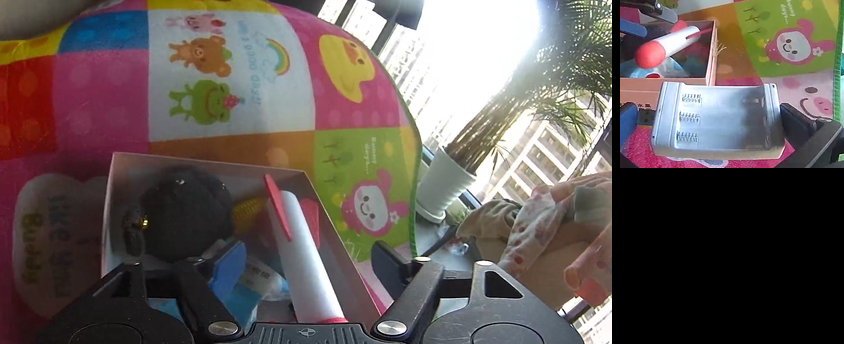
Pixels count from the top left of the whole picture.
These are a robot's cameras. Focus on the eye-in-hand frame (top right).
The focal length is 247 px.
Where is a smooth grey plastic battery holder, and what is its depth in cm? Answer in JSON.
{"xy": [719, 122], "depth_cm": 12.3}
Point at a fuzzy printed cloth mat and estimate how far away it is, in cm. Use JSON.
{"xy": [785, 10], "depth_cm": 49.1}
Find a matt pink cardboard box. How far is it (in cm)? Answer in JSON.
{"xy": [640, 89], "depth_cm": 29.1}
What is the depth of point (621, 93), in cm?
29.6
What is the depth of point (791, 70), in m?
0.422
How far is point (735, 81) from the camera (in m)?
0.393
